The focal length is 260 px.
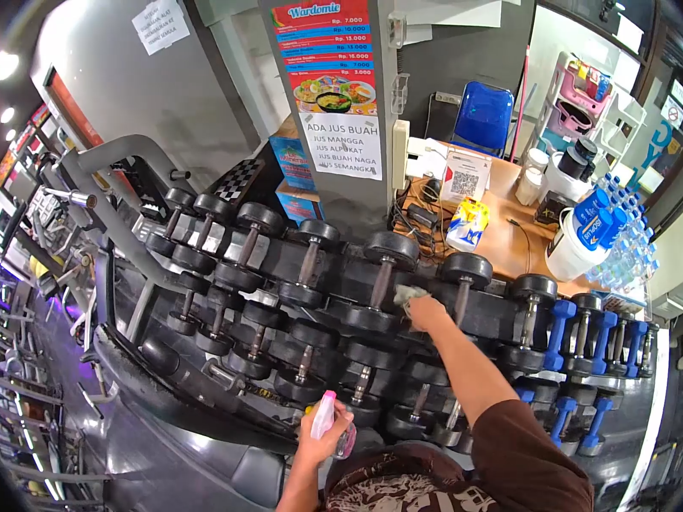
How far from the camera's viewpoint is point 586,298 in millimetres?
500

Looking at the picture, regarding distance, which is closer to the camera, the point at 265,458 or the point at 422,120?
the point at 265,458

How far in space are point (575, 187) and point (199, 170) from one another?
1.931 m

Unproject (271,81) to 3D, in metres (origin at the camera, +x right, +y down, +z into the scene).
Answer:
(-0.290, -0.703, 0.867)

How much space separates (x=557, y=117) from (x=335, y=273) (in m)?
1.890

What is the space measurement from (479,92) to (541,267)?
1375mm

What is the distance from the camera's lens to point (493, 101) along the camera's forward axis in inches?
53.01

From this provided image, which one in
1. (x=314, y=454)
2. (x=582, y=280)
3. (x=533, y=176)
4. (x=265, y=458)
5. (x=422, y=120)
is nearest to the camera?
(x=314, y=454)

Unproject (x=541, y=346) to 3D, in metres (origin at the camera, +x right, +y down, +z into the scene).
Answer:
(0.577, 0.263, 0.565)

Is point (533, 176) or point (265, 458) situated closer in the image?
point (533, 176)

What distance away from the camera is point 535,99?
8.182ft

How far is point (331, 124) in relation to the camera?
0.621 metres

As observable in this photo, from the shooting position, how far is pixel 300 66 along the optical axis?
48.1 centimetres

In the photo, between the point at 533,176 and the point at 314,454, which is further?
the point at 533,176

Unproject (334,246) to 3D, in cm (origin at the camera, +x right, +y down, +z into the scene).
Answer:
(-2.0, -2.9, 76.2)

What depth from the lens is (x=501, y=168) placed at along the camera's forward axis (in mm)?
969

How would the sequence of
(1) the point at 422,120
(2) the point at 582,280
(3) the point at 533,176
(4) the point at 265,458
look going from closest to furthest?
(2) the point at 582,280 → (3) the point at 533,176 → (4) the point at 265,458 → (1) the point at 422,120

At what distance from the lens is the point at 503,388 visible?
30.7 centimetres

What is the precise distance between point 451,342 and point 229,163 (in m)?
1.298

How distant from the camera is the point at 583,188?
0.635 metres

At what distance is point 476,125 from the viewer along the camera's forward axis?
149.1 centimetres

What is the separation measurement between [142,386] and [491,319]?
75.9 cm

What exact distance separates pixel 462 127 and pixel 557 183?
3.556 feet
